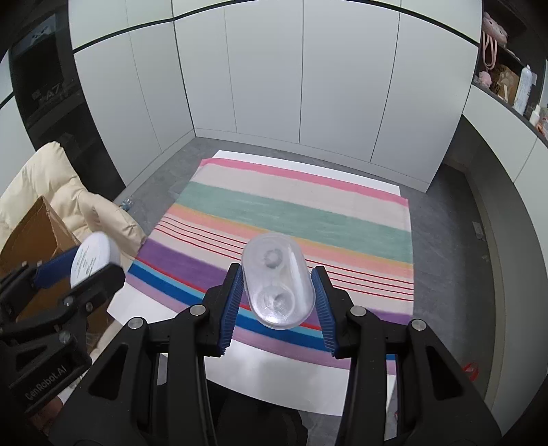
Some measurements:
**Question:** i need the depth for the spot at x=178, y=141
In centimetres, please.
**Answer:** approx. 146.1 cm

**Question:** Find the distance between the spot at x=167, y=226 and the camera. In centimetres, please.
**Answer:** approx. 43.5 cm

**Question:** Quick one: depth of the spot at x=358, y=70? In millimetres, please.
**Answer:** approx. 819 mm

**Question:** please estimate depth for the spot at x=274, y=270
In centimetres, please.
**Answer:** approx. 12.3 cm

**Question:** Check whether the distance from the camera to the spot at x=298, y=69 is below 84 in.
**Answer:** yes

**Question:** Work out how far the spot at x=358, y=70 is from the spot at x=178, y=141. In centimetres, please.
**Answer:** approx. 135.2 cm

